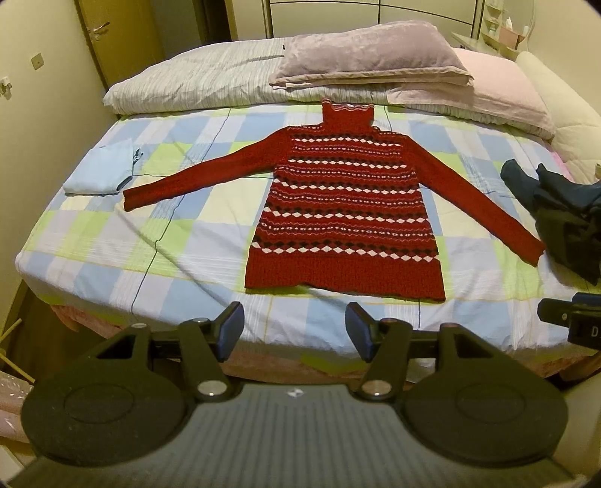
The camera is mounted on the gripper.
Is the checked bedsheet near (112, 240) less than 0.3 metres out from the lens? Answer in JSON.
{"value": false}
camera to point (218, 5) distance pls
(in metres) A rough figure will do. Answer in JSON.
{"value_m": 2.27}
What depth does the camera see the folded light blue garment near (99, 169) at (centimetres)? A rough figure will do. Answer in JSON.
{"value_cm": 74}
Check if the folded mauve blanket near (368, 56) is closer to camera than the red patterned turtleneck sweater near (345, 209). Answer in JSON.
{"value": false}
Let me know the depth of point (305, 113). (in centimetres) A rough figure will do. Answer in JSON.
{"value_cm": 90}
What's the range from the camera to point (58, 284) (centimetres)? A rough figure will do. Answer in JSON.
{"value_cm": 54}
